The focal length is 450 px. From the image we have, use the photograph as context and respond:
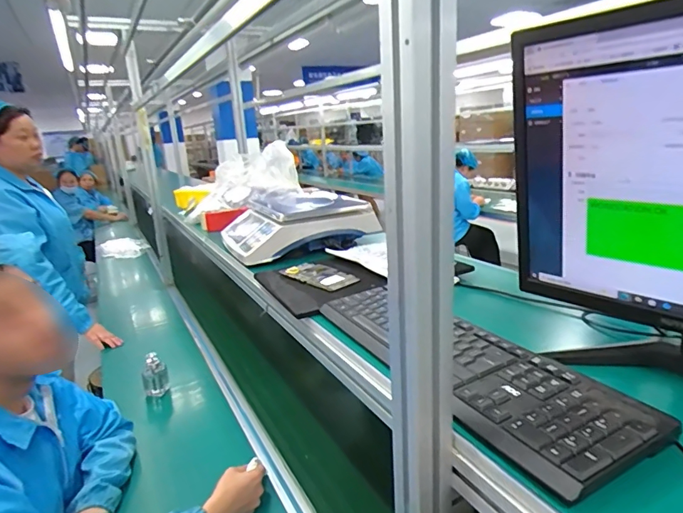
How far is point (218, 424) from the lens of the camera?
3.737 feet

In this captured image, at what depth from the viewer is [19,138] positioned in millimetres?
1336

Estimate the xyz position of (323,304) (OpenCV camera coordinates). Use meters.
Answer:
(-0.028, 0.074, 0.692)

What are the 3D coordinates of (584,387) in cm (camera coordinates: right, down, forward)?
(23.2, 12.5, 43.0)

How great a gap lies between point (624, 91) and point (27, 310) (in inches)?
33.30

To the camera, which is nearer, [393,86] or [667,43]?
[393,86]

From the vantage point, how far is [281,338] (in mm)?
1636

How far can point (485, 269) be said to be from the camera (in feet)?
2.748

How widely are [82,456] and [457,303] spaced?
80.1cm

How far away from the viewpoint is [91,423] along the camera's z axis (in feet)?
3.017

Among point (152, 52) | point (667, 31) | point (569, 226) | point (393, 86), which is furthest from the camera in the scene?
point (152, 52)

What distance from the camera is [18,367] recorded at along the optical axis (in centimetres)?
71.0

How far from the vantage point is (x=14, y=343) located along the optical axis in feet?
2.311

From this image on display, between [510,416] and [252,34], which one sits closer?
[510,416]

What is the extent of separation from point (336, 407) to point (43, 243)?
103.4 centimetres

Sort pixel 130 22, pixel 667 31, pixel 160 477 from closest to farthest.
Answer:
pixel 667 31 → pixel 160 477 → pixel 130 22

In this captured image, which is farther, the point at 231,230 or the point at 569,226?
the point at 231,230

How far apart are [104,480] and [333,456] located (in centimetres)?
45.4

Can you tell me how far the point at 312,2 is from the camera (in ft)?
4.791

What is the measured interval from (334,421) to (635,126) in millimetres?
990

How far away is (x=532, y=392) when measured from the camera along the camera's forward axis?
16.97 inches

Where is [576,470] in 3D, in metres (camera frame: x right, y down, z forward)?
(0.176, 0.160, 0.336)

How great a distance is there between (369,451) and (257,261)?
46.2 centimetres
